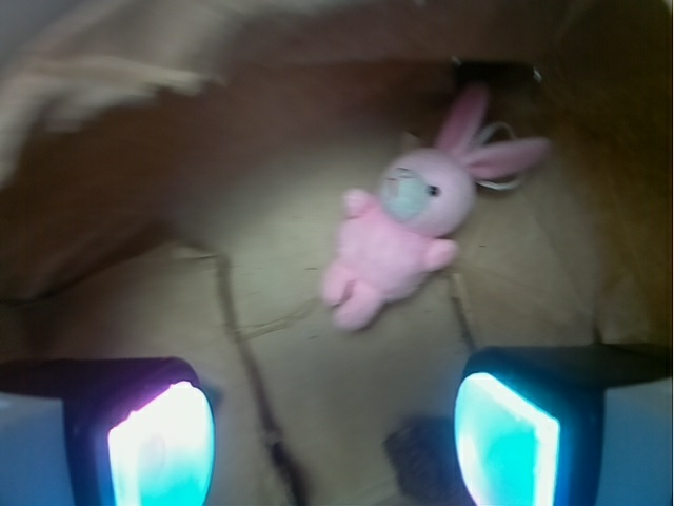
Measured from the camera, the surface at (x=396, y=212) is 0.13 m away.
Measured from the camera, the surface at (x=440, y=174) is 0.12 m away.
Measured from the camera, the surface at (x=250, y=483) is 0.16 m away.
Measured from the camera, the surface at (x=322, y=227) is 0.17 m away.
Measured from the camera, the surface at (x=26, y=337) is 0.16 m away.
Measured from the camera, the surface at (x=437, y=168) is 0.12 m away.
